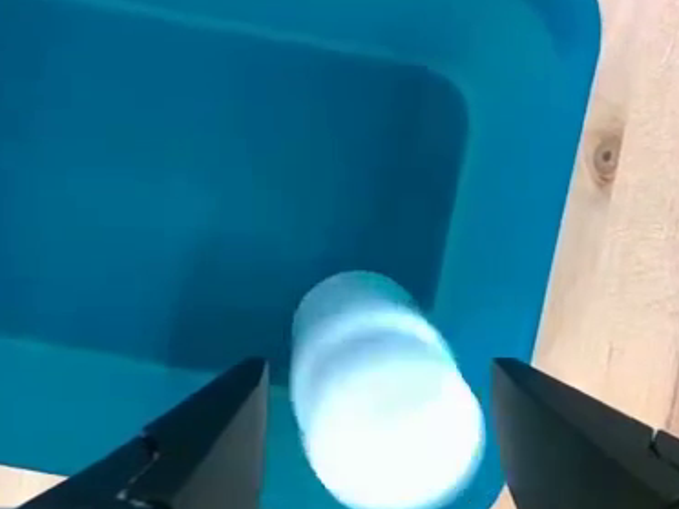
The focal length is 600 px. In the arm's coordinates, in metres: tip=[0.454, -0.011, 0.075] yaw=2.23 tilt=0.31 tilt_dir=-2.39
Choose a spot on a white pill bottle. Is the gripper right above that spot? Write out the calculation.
White pill bottle: at (382, 396)
Where the gripper would land: (394, 390)
Error right in the image ≈ -0.003 m
Error up in the image ≈ 0.001 m
Image right, in the arm's axes = (cos(yaw), sin(yaw)) = (cos(2.23), sin(2.23)) = (-0.612, 0.790)
Image up, in the arm's axes = (-sin(yaw), cos(yaw)) = (-0.790, -0.612)
Move = error right * image right + error up * image up = -0.003 * (-0.612, 0.790) + 0.001 * (-0.790, -0.612) = (0.001, -0.003) m
Goal = tip + move = (0.454, -0.011) + (0.001, -0.003) = (0.455, -0.014) m
Distance to move = sqrt(0.001^2 + (-0.003)^2) = 0.003 m
Lined up (within 0.02 m)? 0.003 < 0.02, so yes
